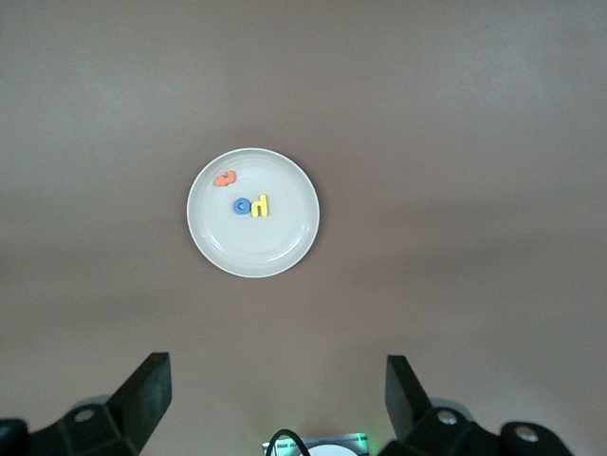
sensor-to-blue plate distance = no blue plate in this image
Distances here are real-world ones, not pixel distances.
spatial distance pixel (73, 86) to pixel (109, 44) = 8.1 centimeters
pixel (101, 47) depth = 51.1 centimeters
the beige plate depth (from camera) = 58.5 centimeters
